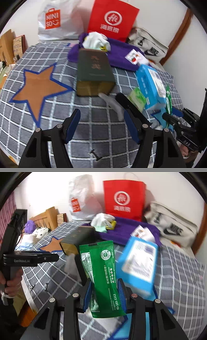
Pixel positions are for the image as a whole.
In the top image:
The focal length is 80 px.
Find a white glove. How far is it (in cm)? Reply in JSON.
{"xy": [95, 41], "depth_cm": 26.4}
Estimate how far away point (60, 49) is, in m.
0.26
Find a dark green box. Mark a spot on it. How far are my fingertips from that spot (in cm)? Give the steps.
Where the fingertips would meet: pixel (102, 110), depth ≈ 13.1 cm
Dark green box: pixel (93, 69), depth ≈ 15.5 cm
Ahead = object depth − fingertip depth = 15.5 − 13.1 = 2.4 cm
Right of the fingertips ≈ -1.7 cm
Down from the fingertips ≈ -7.5 cm
Straight-line distance = √(ahead² + right² + down²) = √(2.4² + (-1.7)² + (-7.5)²) = 8.1 cm
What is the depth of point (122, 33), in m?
0.34
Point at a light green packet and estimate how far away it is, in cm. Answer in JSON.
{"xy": [137, 97], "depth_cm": 20.6}
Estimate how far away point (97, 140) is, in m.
0.14
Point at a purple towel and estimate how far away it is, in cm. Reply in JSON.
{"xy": [120, 57], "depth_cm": 32.9}
